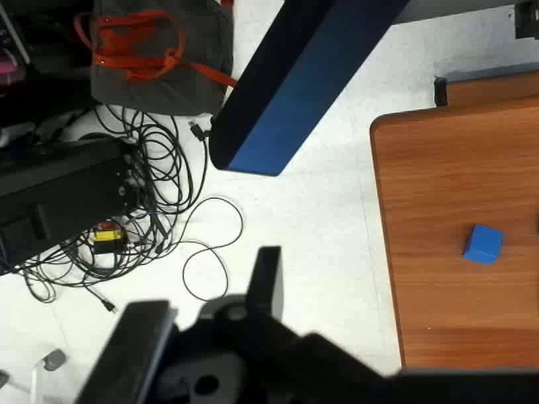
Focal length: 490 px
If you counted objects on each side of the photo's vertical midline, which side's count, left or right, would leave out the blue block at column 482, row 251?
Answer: left
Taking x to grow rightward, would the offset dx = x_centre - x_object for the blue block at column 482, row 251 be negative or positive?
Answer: negative
